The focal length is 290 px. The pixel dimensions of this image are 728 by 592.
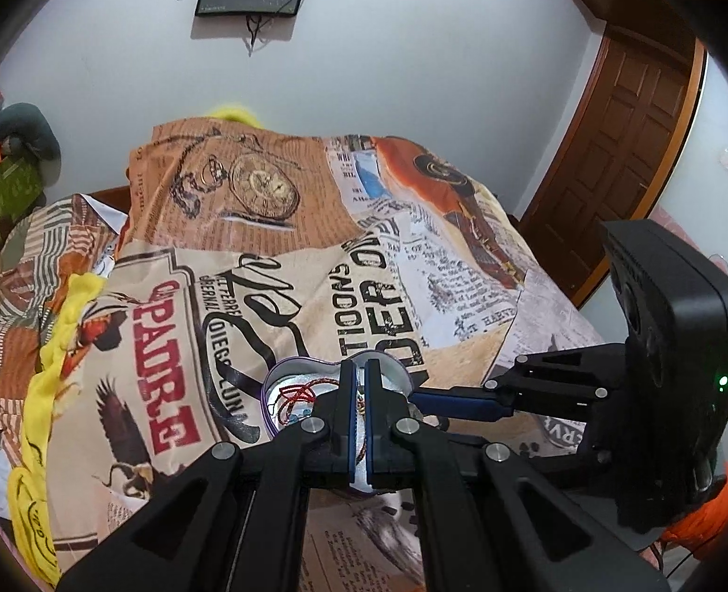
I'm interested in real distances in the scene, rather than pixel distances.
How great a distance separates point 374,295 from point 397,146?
0.55 m

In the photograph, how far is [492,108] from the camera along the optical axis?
4.319ft

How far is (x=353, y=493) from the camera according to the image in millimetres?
146

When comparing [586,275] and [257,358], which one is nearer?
[257,358]

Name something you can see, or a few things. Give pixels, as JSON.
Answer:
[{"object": "yellow cloth", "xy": [57, 332]}, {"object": "brown door", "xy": [620, 149]}]

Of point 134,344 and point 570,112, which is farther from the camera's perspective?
point 570,112

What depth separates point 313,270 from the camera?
0.33m

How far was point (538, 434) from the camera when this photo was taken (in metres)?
0.18

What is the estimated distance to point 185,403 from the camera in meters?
0.15

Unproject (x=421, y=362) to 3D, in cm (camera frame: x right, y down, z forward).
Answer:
(5.0, 5.8, 24.2)

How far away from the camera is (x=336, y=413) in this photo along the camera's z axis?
0.09 m

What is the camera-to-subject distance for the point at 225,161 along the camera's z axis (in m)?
0.38

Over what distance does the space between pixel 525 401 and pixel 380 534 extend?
0.396 ft

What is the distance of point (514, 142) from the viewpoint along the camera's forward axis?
1.55 meters

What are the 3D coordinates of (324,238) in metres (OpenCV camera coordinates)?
(-0.060, -0.088, 0.434)

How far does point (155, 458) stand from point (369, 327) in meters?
0.20

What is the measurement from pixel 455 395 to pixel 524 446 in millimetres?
91

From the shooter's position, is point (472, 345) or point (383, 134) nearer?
point (472, 345)
